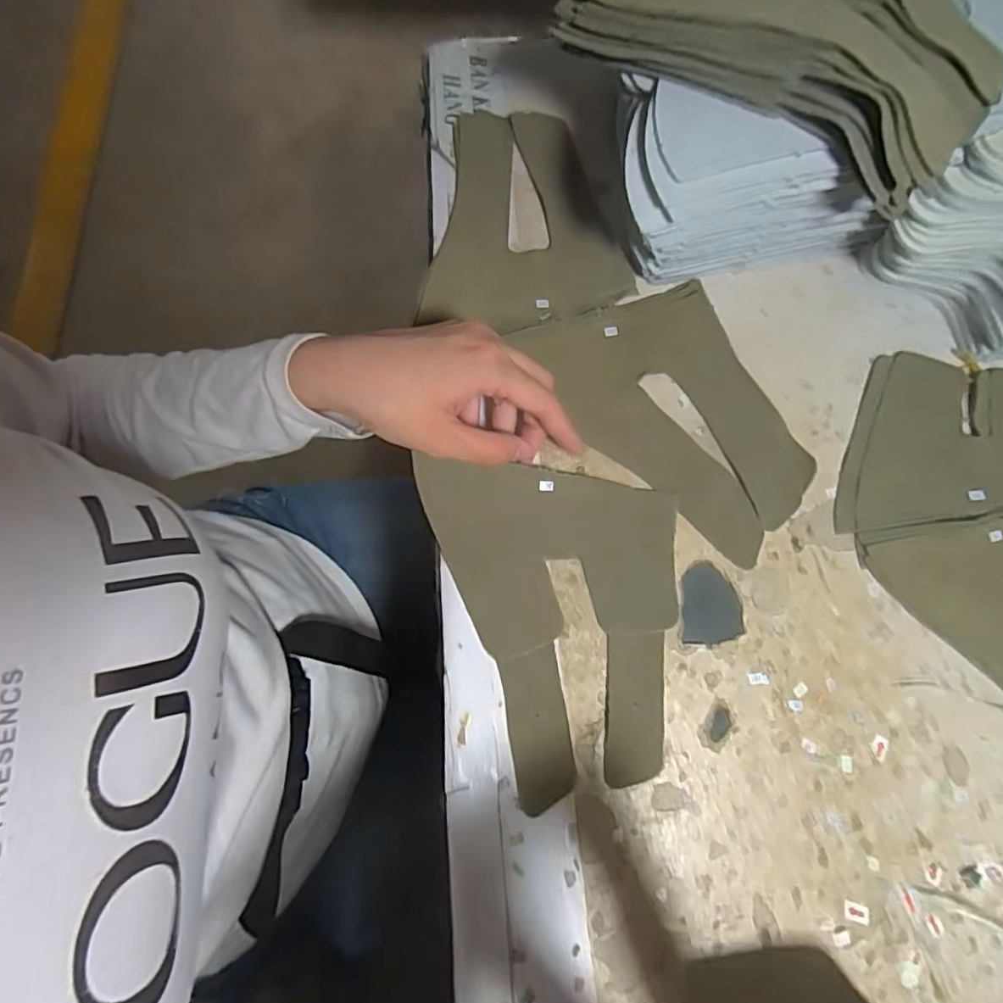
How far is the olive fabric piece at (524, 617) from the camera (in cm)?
31.0
